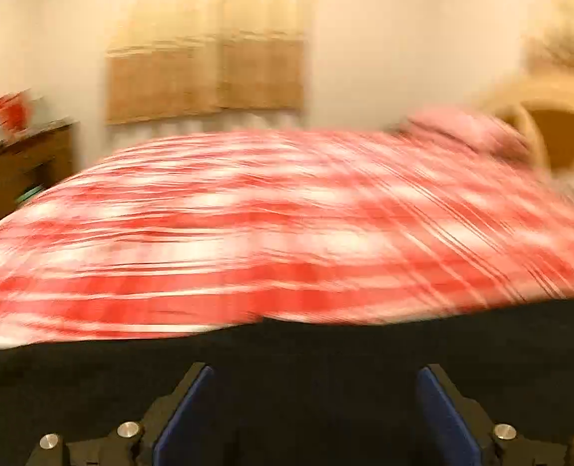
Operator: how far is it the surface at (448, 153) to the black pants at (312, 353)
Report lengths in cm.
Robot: Around 114.7 cm
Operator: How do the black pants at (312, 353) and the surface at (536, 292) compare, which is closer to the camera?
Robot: The black pants at (312, 353)
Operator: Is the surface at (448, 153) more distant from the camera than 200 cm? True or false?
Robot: False
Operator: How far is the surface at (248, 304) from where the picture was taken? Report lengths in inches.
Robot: Around 9.2 in
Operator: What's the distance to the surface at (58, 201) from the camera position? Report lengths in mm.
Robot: Around 468 mm
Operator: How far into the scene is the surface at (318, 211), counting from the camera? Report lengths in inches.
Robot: Around 16.4 in
